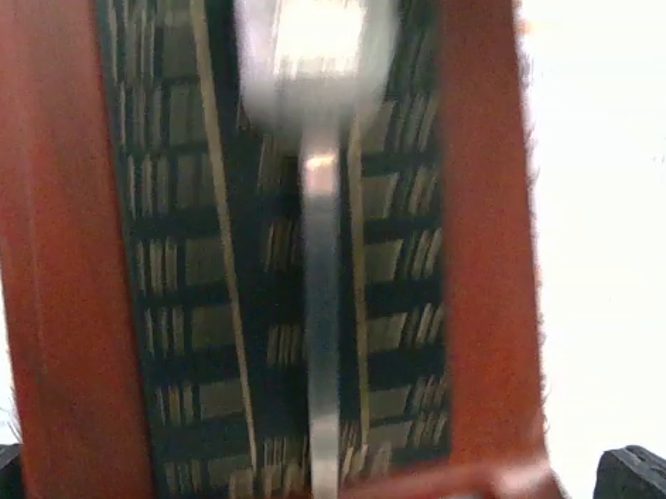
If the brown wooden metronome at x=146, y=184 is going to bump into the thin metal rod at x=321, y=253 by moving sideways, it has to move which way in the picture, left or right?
right
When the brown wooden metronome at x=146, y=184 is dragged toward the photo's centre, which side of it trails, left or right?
left
